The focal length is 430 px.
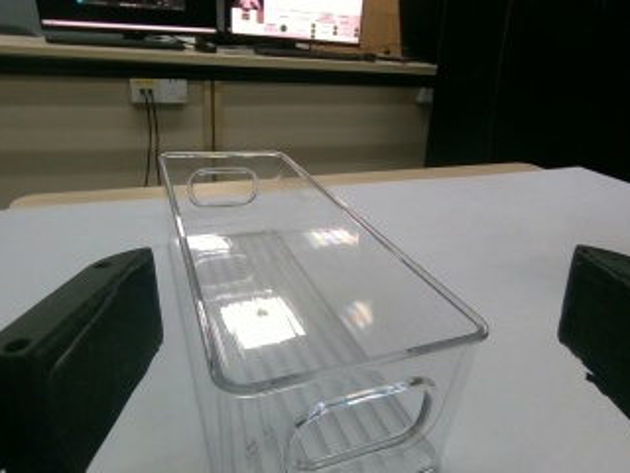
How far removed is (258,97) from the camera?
1.580 m

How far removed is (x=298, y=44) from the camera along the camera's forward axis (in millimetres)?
1862

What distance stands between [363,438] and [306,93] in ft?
5.265

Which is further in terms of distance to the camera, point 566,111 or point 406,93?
point 406,93

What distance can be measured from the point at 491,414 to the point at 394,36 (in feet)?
7.935

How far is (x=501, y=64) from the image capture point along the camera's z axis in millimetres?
1464

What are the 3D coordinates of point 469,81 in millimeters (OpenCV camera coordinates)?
(535, -535, 1470)

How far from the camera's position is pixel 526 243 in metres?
0.406

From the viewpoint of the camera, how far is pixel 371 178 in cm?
62.0

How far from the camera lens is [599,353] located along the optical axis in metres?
0.082

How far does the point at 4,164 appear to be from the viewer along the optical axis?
1.267 meters

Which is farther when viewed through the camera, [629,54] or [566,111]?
[566,111]

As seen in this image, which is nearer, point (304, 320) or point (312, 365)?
point (312, 365)

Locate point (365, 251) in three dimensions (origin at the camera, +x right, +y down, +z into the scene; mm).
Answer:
(27, 8, 230)

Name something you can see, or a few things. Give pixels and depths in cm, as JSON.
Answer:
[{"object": "bin", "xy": [294, 296], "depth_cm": 29.3}]

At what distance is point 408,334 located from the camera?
20.2 centimetres

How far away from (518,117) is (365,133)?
1.991 feet

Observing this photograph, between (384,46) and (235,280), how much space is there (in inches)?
90.24
